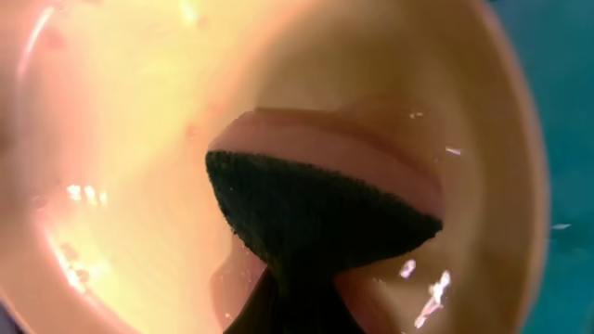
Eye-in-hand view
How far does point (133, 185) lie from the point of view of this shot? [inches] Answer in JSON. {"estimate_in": 4.5}
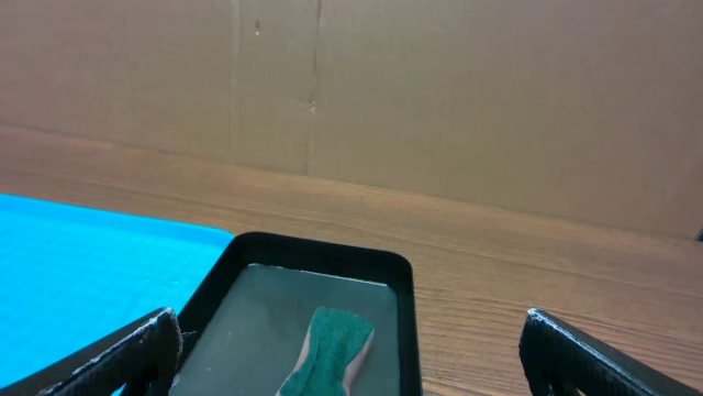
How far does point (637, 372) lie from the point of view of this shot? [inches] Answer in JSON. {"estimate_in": 2.4}
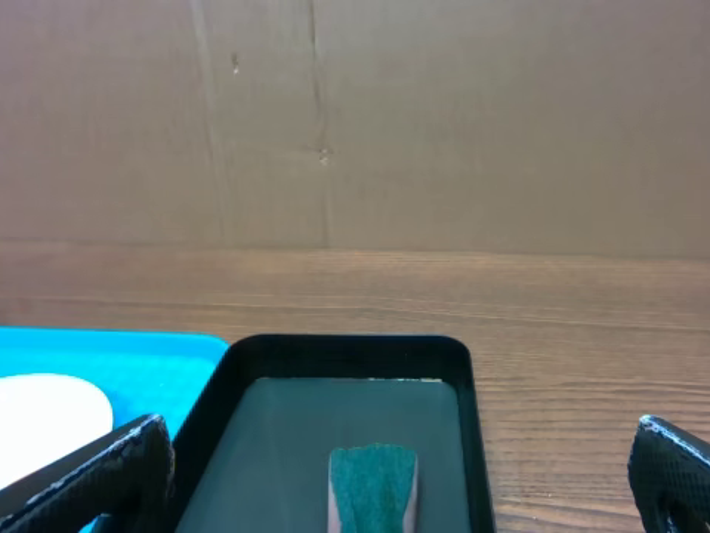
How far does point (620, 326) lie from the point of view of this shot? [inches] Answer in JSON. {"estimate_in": 17.4}
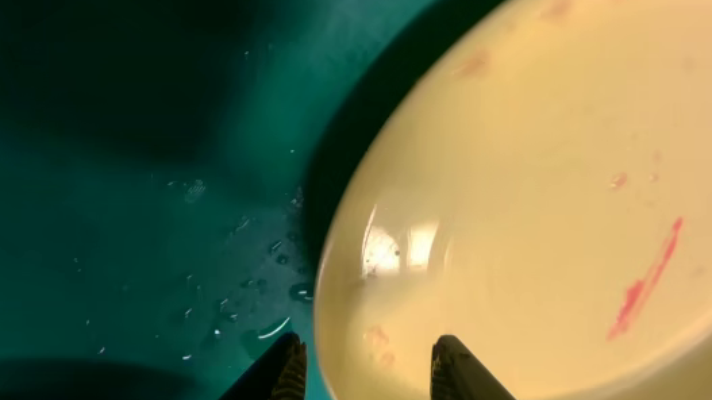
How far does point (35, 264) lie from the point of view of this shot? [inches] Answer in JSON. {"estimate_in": 4.2}
